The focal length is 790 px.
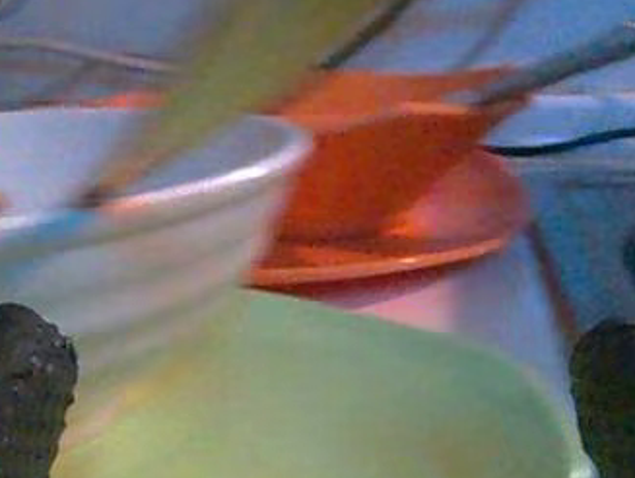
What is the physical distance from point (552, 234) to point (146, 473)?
245 mm

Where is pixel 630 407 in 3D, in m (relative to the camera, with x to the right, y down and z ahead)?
(0.035, 0.019, 0.089)

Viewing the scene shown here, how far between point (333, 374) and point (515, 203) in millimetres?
199

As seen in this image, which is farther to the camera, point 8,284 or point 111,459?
point 111,459

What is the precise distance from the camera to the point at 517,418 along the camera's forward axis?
0.169 metres

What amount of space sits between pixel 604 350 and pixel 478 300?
19.7 centimetres

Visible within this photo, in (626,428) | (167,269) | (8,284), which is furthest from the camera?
(167,269)

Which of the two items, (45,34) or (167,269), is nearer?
(167,269)

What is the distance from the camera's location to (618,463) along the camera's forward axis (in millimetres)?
90

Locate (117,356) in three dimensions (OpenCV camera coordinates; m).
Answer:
(-0.043, 0.025, 0.164)

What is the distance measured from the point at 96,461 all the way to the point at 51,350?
87 millimetres

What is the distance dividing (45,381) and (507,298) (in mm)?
227

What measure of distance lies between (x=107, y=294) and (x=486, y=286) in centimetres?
19.0

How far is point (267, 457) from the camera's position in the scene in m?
0.173

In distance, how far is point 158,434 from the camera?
184mm

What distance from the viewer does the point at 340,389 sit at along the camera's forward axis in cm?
19.5

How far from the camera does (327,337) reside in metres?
0.221

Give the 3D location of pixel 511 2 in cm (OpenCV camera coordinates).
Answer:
(11.7, -14.2, 49.7)

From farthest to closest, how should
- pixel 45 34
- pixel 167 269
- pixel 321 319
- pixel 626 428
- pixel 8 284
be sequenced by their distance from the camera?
pixel 45 34, pixel 321 319, pixel 167 269, pixel 8 284, pixel 626 428

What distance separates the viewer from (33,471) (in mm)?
83

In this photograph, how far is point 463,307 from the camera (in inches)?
11.21

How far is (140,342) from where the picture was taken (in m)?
0.165

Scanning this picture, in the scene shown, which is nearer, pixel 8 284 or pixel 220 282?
pixel 8 284
